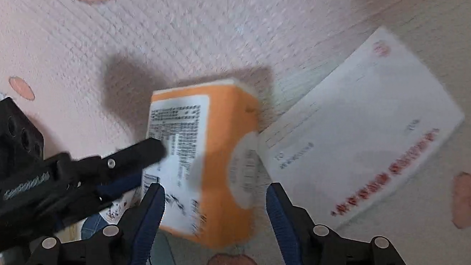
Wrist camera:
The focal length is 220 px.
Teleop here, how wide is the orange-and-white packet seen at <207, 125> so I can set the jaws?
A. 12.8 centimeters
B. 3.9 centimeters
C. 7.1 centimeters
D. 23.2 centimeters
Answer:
C. 7.1 centimeters
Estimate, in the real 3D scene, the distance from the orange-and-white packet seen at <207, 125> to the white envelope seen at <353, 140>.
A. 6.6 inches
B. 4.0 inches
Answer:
B. 4.0 inches
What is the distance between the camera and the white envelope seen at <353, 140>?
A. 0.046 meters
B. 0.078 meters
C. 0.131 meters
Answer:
C. 0.131 meters
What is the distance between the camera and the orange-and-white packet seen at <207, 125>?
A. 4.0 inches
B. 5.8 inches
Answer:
B. 5.8 inches
